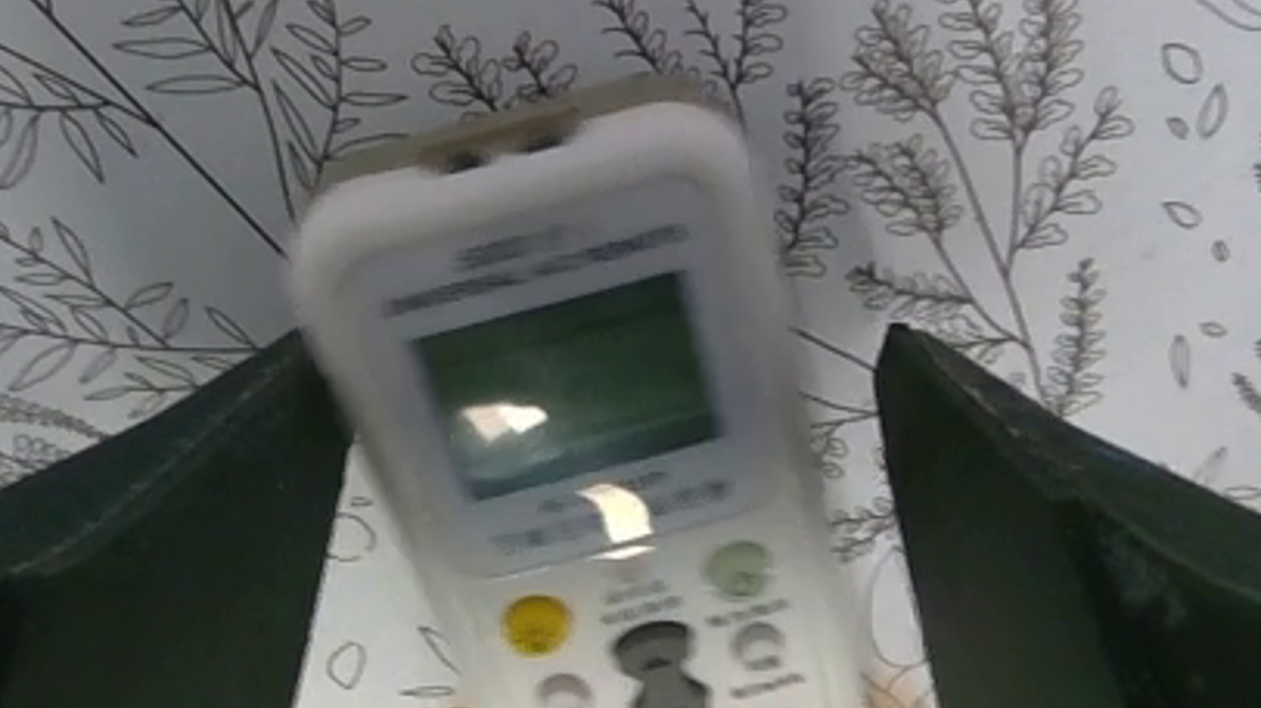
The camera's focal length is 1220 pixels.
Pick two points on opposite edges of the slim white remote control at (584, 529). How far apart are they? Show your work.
Actual size ≈ 4.6 cm
Edge pixels: (426, 576), (811, 464)
Apparent size = sqrt((811 - 426)^2 + (576 - 464)^2) = 401 px
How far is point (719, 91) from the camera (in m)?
0.141
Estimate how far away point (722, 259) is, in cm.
12.5
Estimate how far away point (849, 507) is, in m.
0.173
